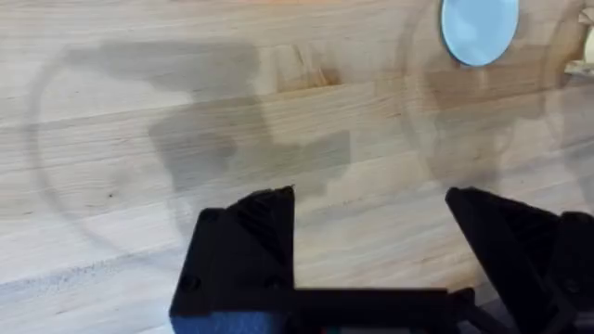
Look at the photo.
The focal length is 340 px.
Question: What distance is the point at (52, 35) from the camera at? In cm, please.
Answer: Roughly 28.3 centimetres.

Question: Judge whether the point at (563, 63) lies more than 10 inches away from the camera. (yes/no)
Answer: Yes.

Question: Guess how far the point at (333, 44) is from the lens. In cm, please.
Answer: Roughly 36.2 centimetres.

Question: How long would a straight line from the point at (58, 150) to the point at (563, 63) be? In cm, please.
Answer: Roughly 62.6 centimetres.

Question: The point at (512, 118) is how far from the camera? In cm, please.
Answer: Roughly 46.4 centimetres.

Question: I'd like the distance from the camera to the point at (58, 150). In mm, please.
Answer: Roughly 301 millimetres.

